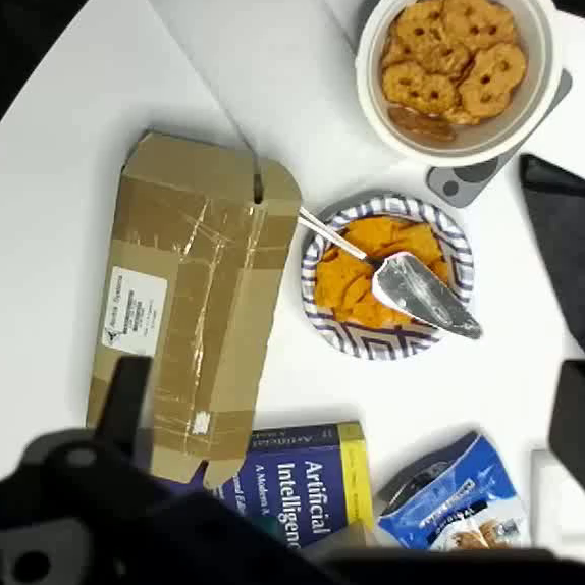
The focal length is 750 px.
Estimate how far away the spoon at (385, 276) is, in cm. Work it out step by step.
Real span ≈ 4.5 cm
Opposite edges: (372, 291), (408, 252)
Apparent span = sqrt((408 - 372)^2 + (291 - 252)^2) = 53 px
Distance = focal length * real span / apparent span = 750 * 4.5 / 53 = 63.7 cm
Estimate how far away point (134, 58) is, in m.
0.634
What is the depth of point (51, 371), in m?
0.740
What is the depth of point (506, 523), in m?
0.744
